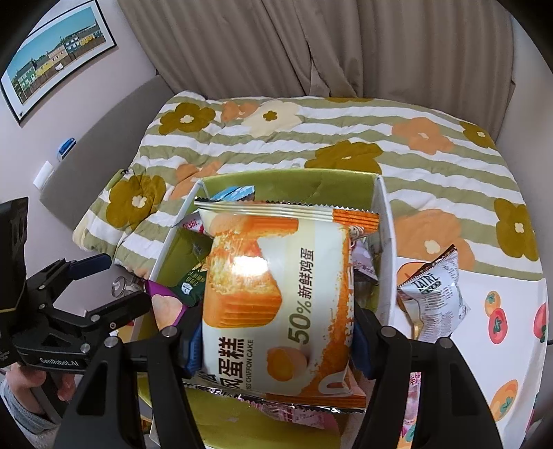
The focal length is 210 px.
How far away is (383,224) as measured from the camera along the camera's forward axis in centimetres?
18.1

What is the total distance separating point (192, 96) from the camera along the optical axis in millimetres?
920

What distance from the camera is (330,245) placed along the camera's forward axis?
85 mm

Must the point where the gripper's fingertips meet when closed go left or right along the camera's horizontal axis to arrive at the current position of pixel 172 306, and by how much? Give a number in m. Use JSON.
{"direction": "left", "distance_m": 0.095}

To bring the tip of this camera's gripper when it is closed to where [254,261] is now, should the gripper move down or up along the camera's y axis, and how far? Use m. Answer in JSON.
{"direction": "up", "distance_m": 0.026}

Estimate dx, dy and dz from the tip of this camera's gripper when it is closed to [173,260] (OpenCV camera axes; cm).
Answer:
(-12.5, -0.6, 10.5)

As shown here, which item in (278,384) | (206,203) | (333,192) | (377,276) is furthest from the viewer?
(333,192)

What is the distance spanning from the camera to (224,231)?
9.0 cm

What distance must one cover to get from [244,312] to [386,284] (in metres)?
0.129

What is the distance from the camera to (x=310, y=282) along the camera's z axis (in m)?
0.079

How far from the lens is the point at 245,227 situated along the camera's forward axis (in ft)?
0.294

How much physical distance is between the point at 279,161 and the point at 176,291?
0.592 metres

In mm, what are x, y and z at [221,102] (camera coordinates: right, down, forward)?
(-301, -719, 963)

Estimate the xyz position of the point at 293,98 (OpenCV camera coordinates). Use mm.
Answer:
(80, -651, 860)

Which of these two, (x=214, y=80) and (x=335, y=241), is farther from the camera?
(x=214, y=80)

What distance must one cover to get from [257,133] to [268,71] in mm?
489

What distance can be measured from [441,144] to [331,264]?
0.857 metres

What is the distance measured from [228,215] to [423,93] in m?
1.206

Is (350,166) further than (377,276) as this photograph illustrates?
Yes

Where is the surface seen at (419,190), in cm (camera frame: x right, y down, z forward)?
(41.2, -12.9, 50.2)

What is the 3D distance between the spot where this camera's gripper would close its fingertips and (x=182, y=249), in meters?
0.167

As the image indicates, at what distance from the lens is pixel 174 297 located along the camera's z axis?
173 millimetres

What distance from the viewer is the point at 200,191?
266 millimetres

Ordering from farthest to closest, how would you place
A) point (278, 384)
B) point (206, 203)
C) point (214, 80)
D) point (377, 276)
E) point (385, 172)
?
point (214, 80), point (385, 172), point (377, 276), point (206, 203), point (278, 384)

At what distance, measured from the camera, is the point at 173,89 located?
0.981m

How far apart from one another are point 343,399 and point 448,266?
207mm

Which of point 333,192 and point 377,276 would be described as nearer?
point 377,276
